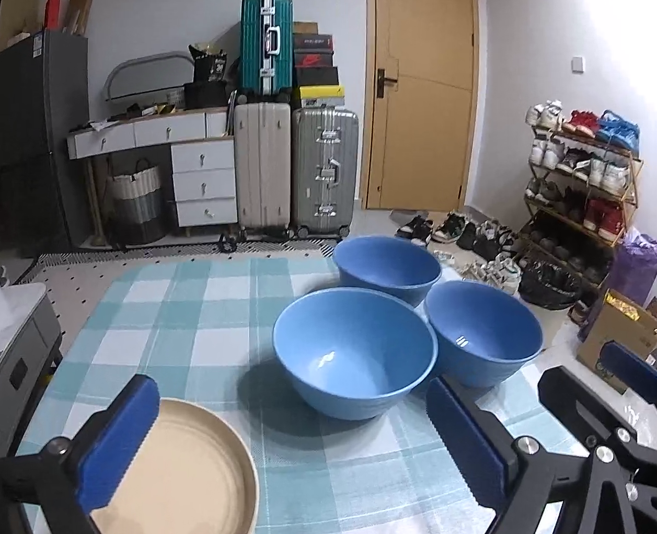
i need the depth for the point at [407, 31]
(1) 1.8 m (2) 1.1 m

(1)

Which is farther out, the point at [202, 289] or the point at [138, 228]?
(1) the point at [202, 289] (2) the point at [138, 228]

(2)

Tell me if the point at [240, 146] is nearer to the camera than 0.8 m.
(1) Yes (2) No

(2)

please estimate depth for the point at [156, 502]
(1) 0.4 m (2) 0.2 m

(2)

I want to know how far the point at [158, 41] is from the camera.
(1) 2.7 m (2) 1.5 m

(2)

